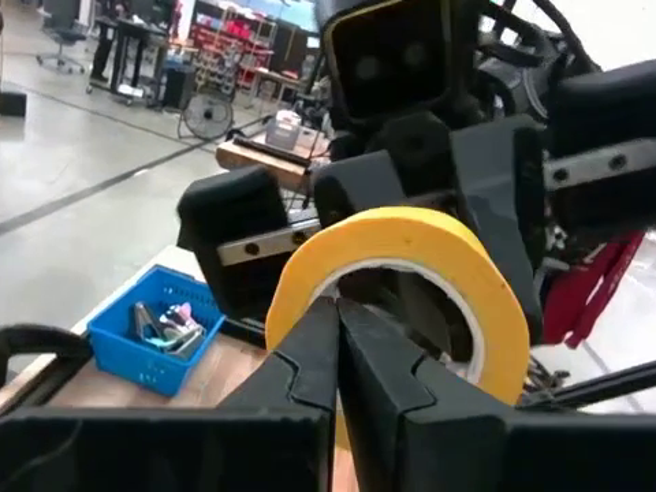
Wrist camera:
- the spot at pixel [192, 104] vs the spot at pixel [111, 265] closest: spot at pixel [111, 265]
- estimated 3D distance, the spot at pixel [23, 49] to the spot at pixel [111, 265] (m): 3.82
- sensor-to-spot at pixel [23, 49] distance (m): 4.48
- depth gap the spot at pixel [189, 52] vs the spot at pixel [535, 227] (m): 4.46
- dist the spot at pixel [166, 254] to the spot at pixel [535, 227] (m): 0.64
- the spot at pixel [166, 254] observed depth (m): 0.71
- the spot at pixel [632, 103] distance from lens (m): 0.17
